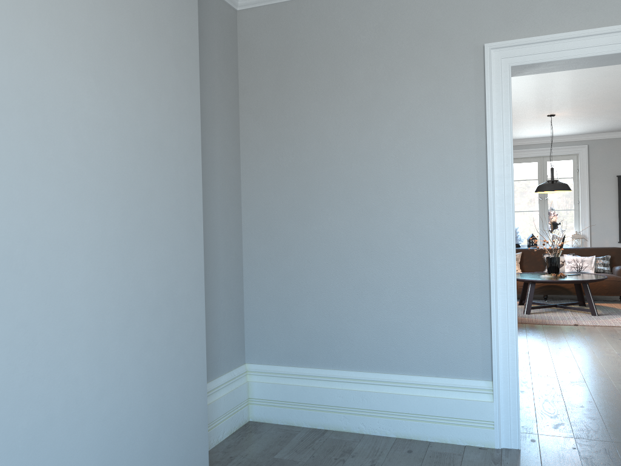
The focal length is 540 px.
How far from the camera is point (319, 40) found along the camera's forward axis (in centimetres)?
331

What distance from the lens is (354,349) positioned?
3.24 m

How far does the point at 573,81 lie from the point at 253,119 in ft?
13.2

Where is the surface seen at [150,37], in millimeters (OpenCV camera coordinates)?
(-656, -789, 2209)

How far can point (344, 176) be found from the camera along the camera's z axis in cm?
325

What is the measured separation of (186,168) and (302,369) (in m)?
1.56

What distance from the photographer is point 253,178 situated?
347 cm

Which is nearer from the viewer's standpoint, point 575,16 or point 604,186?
point 575,16

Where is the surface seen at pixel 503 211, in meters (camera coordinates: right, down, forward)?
(1.05, -0.10, 2.92)

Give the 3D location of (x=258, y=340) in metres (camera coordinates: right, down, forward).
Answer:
(-0.34, 0.71, 3.47)

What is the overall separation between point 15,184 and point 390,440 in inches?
94.3

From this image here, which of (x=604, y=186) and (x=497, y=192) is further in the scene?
(x=604, y=186)

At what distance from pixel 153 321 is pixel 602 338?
511cm

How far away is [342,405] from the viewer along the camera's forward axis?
3222 mm

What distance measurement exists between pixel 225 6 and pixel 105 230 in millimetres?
2015

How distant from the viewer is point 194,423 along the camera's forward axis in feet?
8.02

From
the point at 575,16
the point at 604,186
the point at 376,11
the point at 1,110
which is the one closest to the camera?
the point at 1,110

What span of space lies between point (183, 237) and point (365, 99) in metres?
1.45

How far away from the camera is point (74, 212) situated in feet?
5.92

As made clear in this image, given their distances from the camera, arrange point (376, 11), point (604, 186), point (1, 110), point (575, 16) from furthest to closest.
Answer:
1. point (604, 186)
2. point (376, 11)
3. point (575, 16)
4. point (1, 110)

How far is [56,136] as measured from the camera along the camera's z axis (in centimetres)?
174

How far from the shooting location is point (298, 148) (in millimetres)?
3359

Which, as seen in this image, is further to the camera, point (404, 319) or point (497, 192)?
point (404, 319)
